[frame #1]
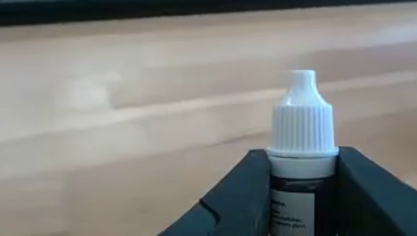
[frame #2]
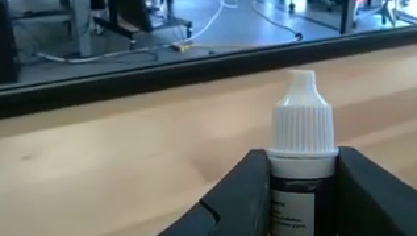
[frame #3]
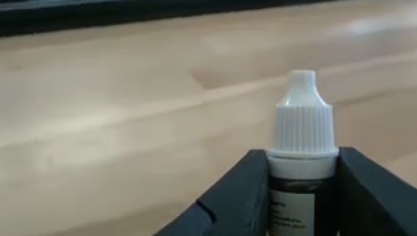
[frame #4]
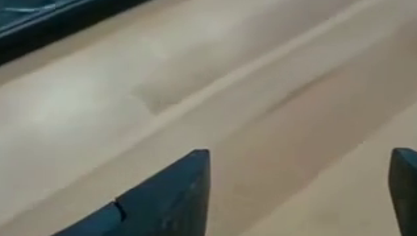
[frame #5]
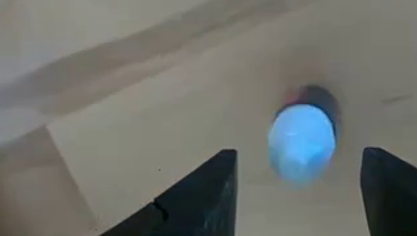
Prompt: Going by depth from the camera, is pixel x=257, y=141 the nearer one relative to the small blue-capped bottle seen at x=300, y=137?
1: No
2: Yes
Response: 1

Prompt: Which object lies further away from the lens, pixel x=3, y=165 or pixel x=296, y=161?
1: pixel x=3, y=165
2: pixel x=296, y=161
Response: 1

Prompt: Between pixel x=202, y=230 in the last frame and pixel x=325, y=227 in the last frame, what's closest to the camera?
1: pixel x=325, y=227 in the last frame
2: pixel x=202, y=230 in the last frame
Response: 2

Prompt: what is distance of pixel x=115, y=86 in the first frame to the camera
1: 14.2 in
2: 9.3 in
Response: 2

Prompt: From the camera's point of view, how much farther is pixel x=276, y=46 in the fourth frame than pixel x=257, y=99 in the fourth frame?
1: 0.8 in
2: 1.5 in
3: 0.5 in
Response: 2

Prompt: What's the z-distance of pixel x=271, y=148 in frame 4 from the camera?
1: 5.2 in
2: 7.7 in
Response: 2

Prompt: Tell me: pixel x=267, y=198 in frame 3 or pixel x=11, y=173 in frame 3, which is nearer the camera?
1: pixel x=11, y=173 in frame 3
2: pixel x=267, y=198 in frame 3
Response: 2

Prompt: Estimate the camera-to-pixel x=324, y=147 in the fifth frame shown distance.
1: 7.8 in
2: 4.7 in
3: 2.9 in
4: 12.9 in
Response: 2

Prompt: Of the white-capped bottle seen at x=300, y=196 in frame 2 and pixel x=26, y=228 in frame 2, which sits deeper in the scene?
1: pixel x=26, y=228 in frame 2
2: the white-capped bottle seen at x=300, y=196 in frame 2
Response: 1

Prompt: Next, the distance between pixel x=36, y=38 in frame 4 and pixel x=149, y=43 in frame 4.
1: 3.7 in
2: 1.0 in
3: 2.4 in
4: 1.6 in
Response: 1

